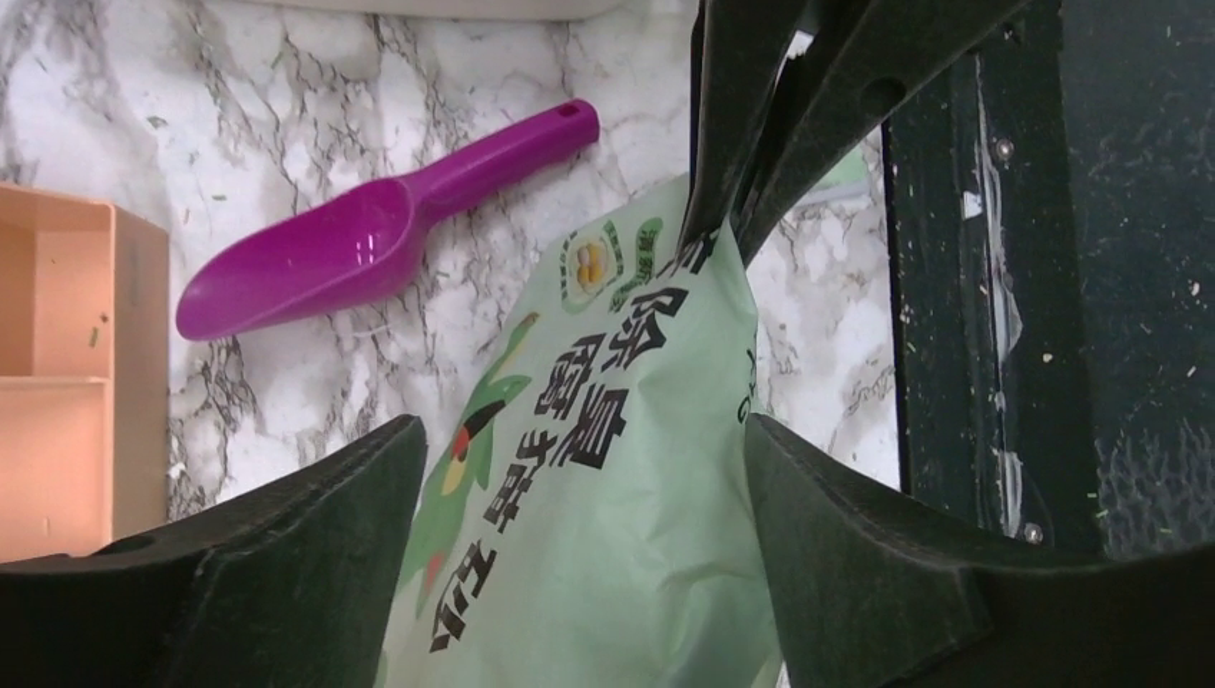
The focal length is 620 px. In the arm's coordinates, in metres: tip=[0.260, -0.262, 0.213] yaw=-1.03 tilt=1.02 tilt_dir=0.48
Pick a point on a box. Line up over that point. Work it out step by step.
Box: at (82, 251)
Spot straight below the gripper: (583, 429)
Error right in the image ≈ -0.250 m
Error up in the image ≈ 0.095 m
Image right, in the arm's axes = (cos(yaw), sin(yaw)) = (cos(-1.03), sin(-1.03)) = (0.515, -0.857)
Image up, in the arm's axes = (-sin(yaw), cos(yaw)) = (0.857, 0.515)
Move = error right × image right + error up × image up = -0.250 × (0.515, -0.857) + 0.095 × (0.857, 0.515) = (-0.047, 0.263) m
Goal = tip + move = (0.260, -0.262) + (-0.047, 0.263) = (0.213, 0.001) m
Distance to move = √((-0.047)² + 0.263²) = 0.267 m
Already lined up (within 0.02 m)? 0.267 ≥ 0.02, so no
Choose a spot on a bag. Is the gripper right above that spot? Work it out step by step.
Bag: at (579, 584)
Spot straight below the gripper: (583, 429)
Error right in the image ≈ -0.002 m
Error up in the image ≈ -0.032 m
Image right, in the arm's axes = (cos(yaw), sin(yaw)) = (cos(-1.03), sin(-1.03)) = (0.515, -0.857)
Image up, in the arm's axes = (-sin(yaw), cos(yaw)) = (0.857, 0.515)
Move = error right × image right + error up × image up = -0.002 × (0.515, -0.857) + (-0.032) × (0.857, 0.515) = (-0.028, -0.015) m
Goal = tip + move = (0.260, -0.262) + (-0.028, -0.015) = (0.232, -0.277) m
Distance to move = √((-0.028)² + (-0.015)²) = 0.032 m
Lined up (within 0.02 m)? 0.032 ≥ 0.02, so no
